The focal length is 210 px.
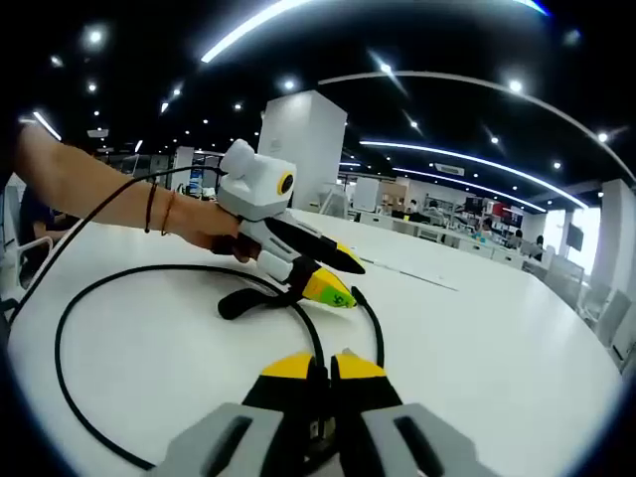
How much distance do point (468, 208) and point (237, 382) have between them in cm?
506.7

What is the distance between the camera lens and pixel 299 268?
0.597ft

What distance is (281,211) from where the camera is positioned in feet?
0.78

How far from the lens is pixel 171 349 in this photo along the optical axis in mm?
109

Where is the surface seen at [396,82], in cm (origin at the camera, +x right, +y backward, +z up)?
(110.8, -214.4, 250.0)

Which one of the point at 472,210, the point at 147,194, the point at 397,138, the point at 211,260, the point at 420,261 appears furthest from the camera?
the point at 397,138

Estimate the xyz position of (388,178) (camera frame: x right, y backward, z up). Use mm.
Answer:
(1847, -5230, 2054)

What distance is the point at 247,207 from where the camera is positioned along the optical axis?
187 millimetres

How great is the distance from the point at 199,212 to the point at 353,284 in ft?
0.69

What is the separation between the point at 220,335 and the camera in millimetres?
140

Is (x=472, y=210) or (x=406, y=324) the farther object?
(x=472, y=210)

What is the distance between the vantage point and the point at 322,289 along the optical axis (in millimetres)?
183

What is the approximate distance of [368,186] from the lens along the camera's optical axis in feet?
7.53

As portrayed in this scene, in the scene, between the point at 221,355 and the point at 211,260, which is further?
the point at 211,260

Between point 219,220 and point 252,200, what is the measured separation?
0.05 m

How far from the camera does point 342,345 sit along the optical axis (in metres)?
0.16

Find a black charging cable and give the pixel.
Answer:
[70, 308]

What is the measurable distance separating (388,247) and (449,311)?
319 millimetres
